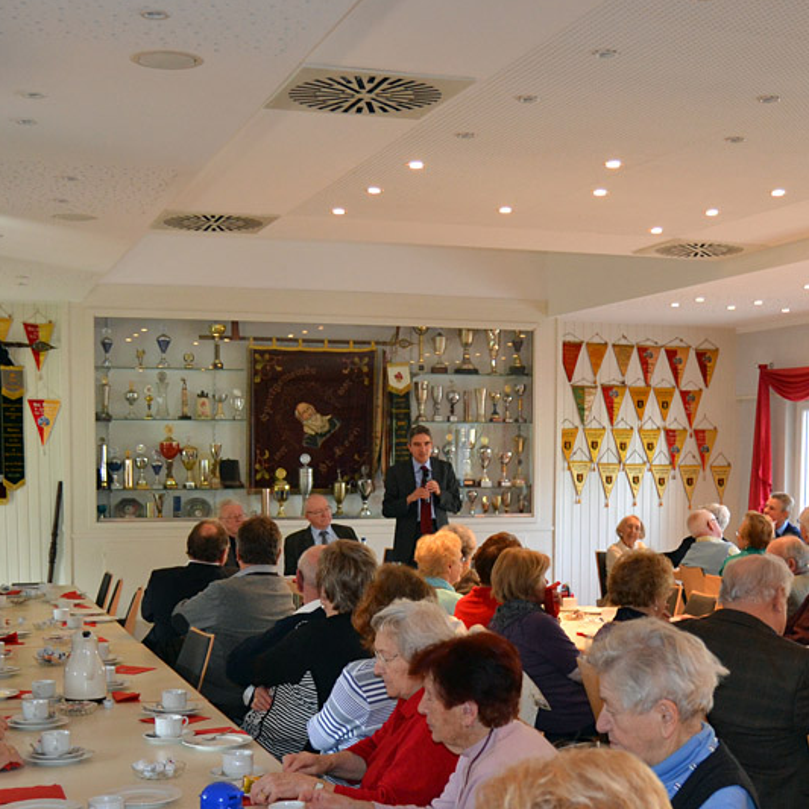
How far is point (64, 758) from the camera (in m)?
3.95
